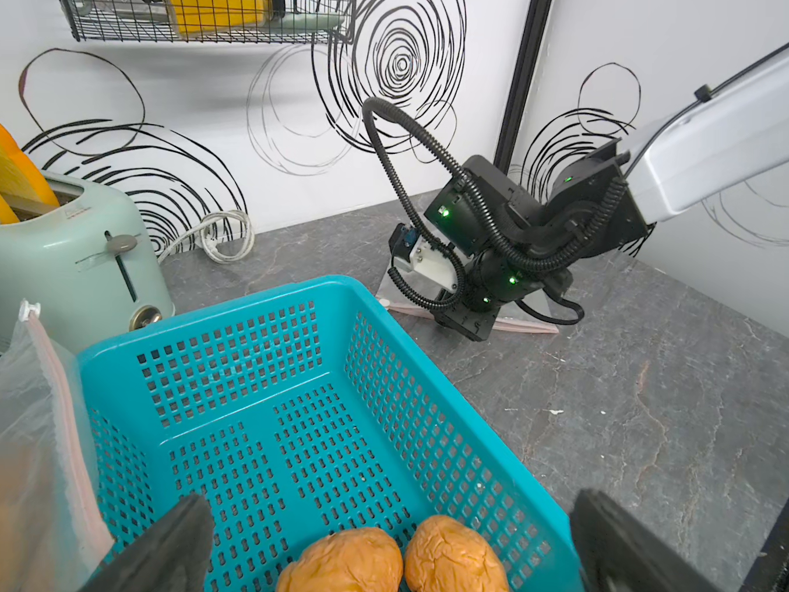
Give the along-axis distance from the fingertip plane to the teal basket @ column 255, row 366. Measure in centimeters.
About 26.6 cm
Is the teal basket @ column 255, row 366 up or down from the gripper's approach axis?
Down
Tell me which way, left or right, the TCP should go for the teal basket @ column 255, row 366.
Left
